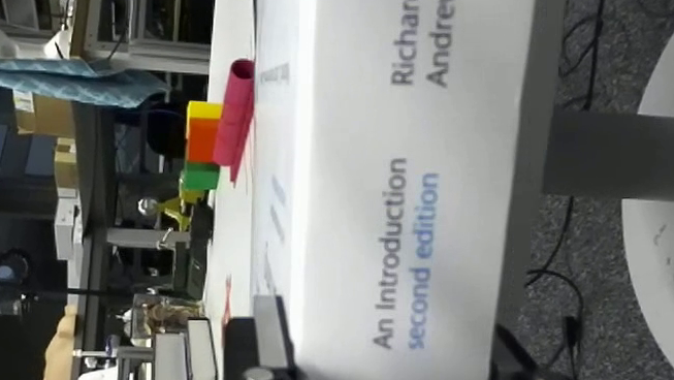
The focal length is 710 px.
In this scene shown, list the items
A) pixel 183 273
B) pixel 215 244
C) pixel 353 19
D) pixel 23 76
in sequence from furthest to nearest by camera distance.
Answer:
pixel 23 76 > pixel 183 273 > pixel 215 244 > pixel 353 19

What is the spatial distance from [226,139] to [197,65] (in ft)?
4.910

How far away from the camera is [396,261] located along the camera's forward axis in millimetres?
125

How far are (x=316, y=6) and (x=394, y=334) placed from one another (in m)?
0.057

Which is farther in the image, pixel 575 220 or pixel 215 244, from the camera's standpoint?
pixel 575 220

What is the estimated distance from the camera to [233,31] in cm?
91.8

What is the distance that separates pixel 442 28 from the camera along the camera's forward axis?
119 millimetres

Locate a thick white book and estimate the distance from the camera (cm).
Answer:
[430,195], 12.4 cm

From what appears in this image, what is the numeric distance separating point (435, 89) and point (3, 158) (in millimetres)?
5610

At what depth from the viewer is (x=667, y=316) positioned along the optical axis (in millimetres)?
1094

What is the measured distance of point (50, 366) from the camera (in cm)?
277.2

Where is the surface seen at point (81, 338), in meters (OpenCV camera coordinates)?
(-1.089, 0.630, 2.857)

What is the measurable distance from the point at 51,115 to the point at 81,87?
58.86 inches

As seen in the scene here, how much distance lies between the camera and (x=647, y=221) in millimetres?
1148

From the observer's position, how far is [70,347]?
9.186 feet

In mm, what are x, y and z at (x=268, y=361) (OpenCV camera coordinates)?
(-12, 31, 127)

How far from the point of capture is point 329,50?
0.117 meters

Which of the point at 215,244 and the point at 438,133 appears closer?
the point at 438,133
